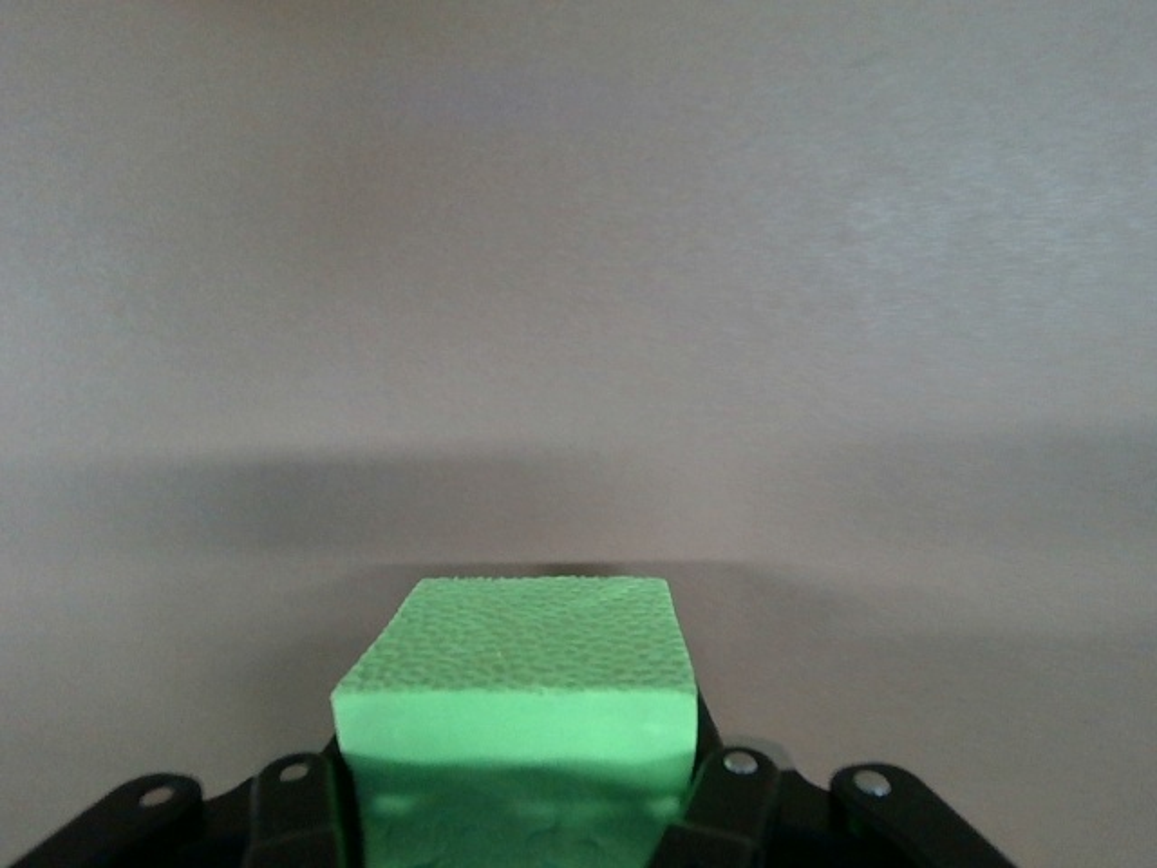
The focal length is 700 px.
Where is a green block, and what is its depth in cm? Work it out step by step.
Location: (516, 718)
Endpoints: (337, 722), (696, 722)
Size in the image = 696 − 337 = 359 px
Real size ≈ 6.0 cm
Distance from the camera = focal length × real size / size in the image = 700 × 6.0 / 359 = 11.7 cm
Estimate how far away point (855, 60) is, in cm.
19.2
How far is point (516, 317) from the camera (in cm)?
20.8
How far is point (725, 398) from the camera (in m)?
0.20
